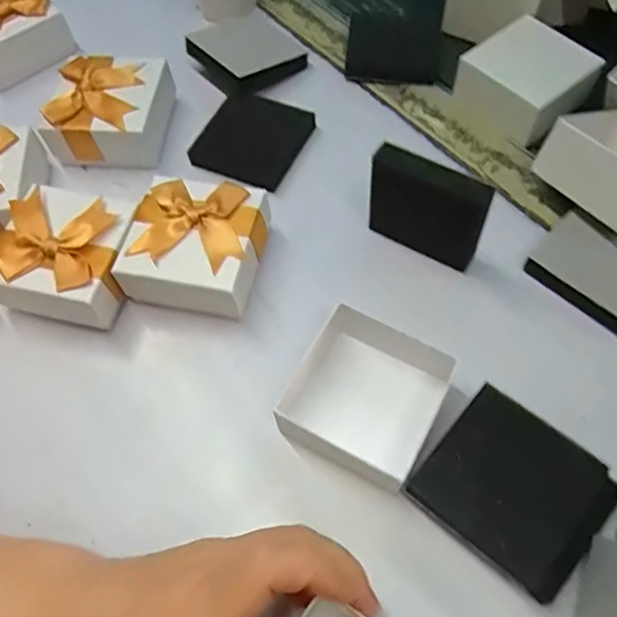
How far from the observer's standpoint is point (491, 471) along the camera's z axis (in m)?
0.26

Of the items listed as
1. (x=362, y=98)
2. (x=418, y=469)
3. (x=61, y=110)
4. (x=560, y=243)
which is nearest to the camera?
(x=418, y=469)

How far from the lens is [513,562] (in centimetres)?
24.2

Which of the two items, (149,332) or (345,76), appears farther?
(345,76)

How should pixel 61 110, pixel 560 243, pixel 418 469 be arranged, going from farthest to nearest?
1. pixel 61 110
2. pixel 560 243
3. pixel 418 469

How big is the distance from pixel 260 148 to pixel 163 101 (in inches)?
2.87

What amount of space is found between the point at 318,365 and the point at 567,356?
0.14 m

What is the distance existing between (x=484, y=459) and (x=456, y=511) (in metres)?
0.03

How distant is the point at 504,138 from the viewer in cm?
38.6

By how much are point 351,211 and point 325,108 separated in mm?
88

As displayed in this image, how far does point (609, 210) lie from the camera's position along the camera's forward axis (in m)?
0.31

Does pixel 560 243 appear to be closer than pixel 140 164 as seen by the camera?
Yes

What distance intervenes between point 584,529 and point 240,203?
0.23m

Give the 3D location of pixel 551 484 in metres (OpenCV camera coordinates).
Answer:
(0.107, 0.078, 0.256)

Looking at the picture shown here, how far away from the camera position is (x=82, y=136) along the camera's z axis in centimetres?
37.3

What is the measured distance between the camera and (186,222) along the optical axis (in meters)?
0.32

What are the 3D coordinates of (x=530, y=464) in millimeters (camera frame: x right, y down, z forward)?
(100, 71, 262)

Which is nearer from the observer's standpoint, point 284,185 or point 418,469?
point 418,469

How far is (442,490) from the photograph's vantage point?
0.26m

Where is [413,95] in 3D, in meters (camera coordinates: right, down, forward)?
(0.074, -0.152, 0.412)

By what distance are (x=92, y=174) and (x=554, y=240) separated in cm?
30.2

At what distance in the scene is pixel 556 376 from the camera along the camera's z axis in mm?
317

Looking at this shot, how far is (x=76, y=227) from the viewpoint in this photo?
32.1 centimetres
